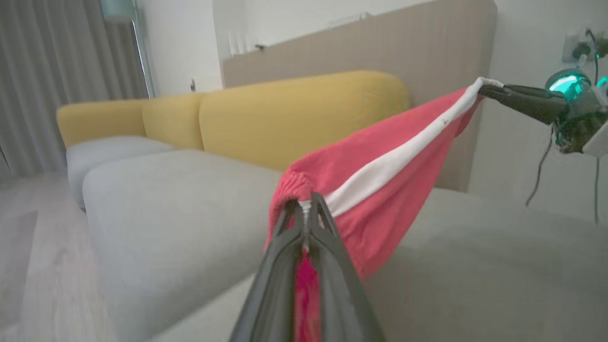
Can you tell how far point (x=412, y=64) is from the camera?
81 cm

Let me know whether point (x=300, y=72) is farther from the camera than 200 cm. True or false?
false

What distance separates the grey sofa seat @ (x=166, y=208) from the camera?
55 cm

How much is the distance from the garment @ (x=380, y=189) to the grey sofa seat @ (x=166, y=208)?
55 cm

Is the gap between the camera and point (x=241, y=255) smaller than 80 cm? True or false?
true

